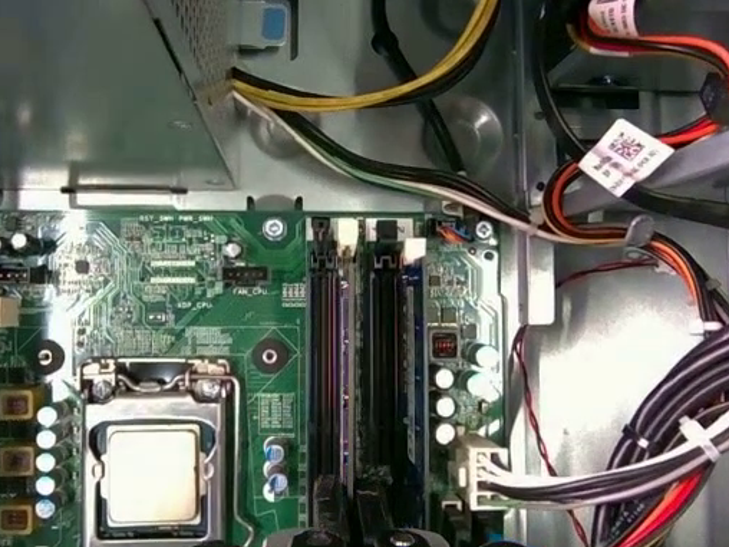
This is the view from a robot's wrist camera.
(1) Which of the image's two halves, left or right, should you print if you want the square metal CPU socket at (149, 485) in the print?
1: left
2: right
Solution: 1
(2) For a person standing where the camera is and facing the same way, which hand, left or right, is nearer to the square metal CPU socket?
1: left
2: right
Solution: 1
